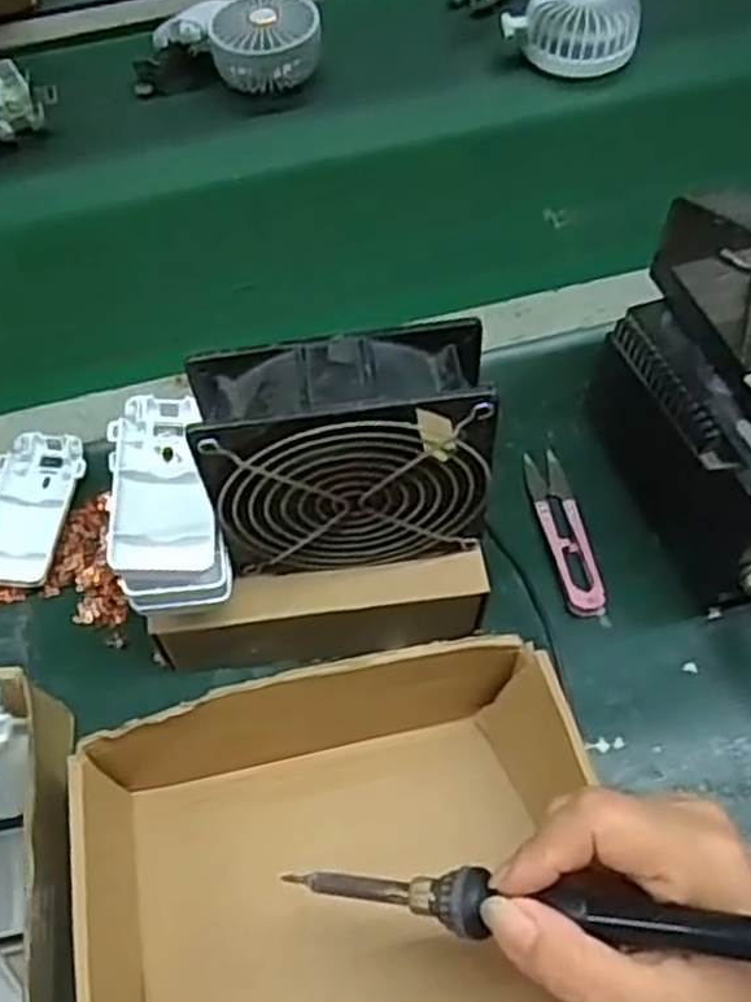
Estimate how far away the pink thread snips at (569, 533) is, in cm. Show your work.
Opposite edges: (545, 450), (602, 616)
Actual span ≈ 9.6 cm
Span in the image = √((602 - 545)² + (616 - 450)²) = 176 px
Focal length ≈ 890 px
Distance from the camera = focal length · actual span / span in the image = 890 · 9.6 / 176 = 48.5 cm
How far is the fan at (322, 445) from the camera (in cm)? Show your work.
Opposite edges: (187, 441), (494, 441)
Actual span ≈ 13.4 cm
Span in the image = 494 - 187 = 307 px
Distance from the camera = focal length · actual span / span in the image = 890 · 13.4 / 307 = 38.8 cm
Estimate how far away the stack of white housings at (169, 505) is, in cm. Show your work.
Opposite edges: (136, 395), (180, 610)
Actual span ≈ 10.4 cm
Span in the image = √((180 - 136)² + (610 - 395)²) = 219 px
Distance from the camera = focal length · actual span / span in the image = 890 · 10.4 / 219 = 42.3 cm
